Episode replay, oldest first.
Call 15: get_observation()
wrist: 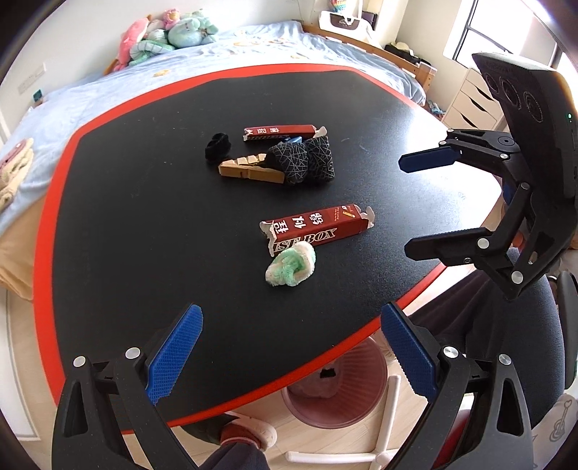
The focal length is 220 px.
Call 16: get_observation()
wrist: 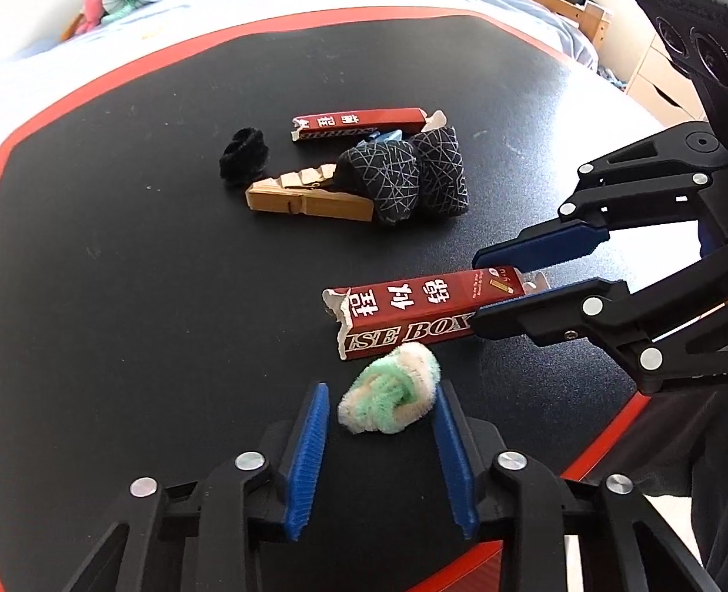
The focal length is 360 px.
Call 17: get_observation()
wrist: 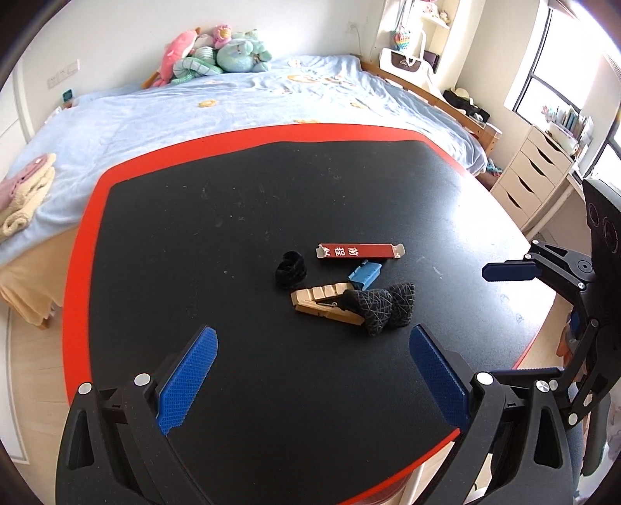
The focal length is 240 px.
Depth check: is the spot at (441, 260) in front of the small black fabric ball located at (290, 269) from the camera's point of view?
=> No.
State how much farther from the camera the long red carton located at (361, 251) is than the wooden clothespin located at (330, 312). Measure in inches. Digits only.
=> 1.5
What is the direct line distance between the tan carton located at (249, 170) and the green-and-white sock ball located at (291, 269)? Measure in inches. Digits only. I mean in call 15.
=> 4.0
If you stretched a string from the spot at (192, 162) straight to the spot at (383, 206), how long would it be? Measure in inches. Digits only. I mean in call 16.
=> 5.0
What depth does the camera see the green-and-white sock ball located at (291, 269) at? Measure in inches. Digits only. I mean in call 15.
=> 5.6
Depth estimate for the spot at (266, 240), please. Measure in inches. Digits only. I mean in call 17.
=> 9.6
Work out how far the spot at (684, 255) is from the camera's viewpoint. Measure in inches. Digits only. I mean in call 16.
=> 7.1
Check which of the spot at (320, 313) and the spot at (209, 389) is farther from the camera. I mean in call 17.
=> spot at (320, 313)
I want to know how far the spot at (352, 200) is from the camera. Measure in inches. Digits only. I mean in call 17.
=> 11.7
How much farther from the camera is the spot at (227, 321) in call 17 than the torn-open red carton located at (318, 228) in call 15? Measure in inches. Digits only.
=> 1.1
